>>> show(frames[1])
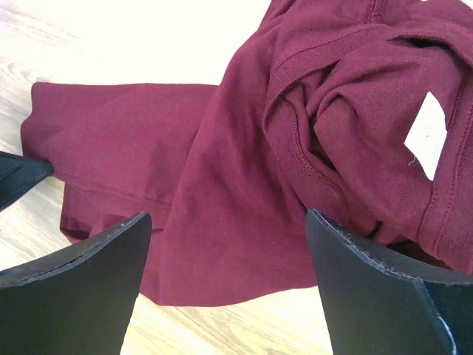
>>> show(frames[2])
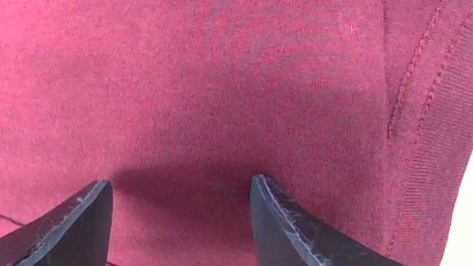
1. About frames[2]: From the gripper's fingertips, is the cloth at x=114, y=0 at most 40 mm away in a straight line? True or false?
False.
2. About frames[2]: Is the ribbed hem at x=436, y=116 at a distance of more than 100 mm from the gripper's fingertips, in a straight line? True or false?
False.
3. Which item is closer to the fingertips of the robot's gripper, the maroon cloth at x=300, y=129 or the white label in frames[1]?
The maroon cloth.
